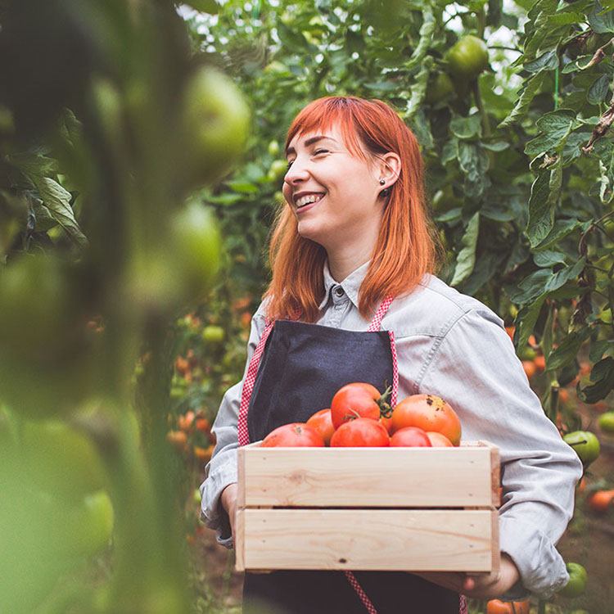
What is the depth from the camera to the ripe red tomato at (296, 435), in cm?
92.8
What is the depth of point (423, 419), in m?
0.948
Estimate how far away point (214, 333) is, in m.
2.723
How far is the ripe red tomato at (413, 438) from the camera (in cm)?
88.8
